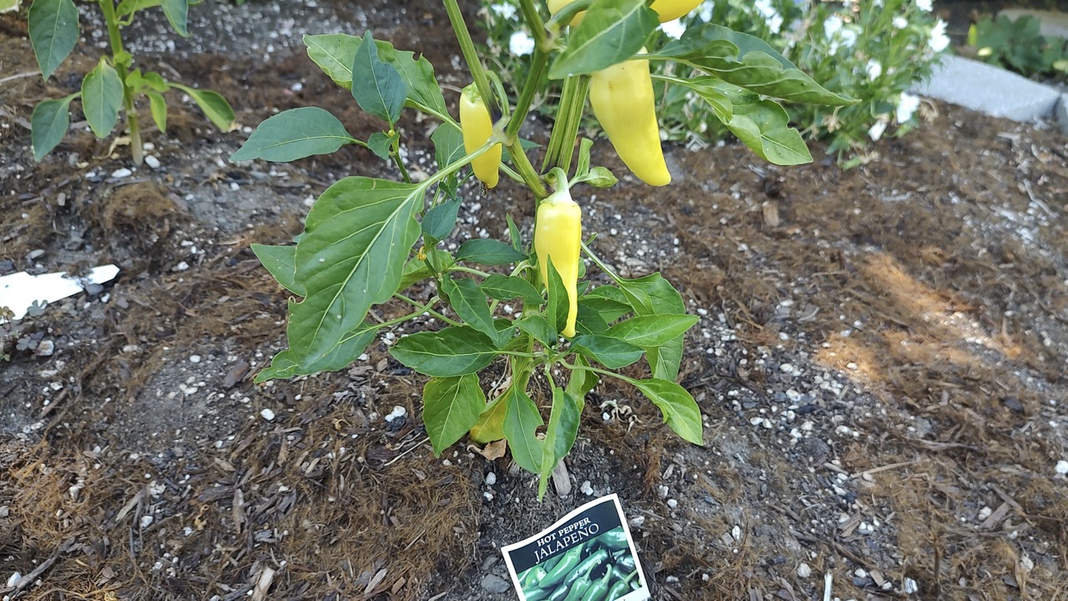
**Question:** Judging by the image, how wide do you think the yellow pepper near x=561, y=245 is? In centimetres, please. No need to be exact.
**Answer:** Approx. 3 centimetres.

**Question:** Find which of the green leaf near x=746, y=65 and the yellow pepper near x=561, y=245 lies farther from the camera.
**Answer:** The yellow pepper.

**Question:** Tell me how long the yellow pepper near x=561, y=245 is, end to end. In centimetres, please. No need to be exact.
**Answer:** Approx. 10 centimetres.

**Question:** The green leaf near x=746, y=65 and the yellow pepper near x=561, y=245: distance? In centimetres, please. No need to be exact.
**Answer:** Approx. 16 centimetres.

